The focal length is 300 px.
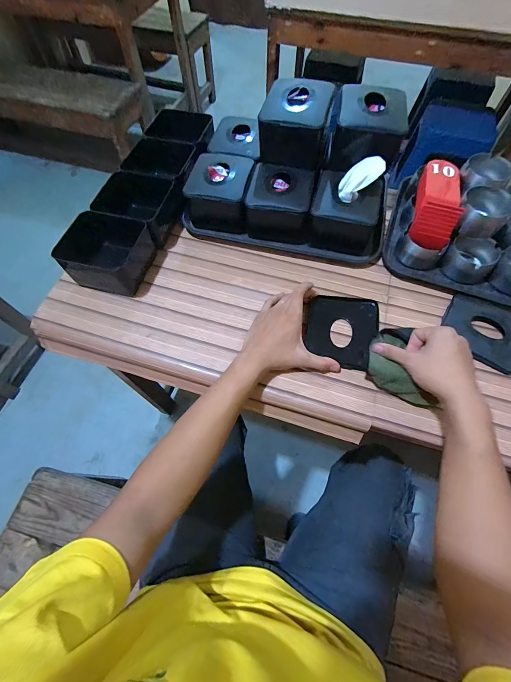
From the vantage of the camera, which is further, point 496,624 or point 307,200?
point 307,200

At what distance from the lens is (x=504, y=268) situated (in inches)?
20.85

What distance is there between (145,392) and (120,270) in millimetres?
387

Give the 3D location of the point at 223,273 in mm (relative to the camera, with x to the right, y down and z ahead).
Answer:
(-63, -134, 590)

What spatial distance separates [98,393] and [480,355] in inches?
51.21

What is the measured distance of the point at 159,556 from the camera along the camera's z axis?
1.638ft

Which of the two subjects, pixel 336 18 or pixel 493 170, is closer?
pixel 493 170

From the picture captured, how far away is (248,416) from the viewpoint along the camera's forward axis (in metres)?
1.17

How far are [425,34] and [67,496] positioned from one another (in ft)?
6.40

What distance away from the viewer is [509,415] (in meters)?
0.46

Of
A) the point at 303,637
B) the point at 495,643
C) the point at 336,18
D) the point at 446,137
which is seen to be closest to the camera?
the point at 495,643

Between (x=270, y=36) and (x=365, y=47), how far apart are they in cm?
39.2

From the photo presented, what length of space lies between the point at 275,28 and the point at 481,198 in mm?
1244

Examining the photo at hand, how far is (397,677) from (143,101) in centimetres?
224.8

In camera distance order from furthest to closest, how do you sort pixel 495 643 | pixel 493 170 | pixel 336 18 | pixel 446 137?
pixel 446 137 > pixel 336 18 > pixel 493 170 > pixel 495 643

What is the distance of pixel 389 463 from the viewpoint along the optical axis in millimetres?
640

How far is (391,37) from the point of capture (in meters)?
1.20

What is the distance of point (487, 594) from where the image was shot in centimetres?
29.3

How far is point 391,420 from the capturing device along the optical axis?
44.3 centimetres

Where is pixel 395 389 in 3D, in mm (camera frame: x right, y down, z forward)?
(206, 72, 440)

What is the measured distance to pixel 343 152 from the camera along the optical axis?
21.45 inches

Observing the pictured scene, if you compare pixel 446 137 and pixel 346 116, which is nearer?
pixel 346 116

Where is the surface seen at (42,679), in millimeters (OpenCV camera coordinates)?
(-137, 217, 192)
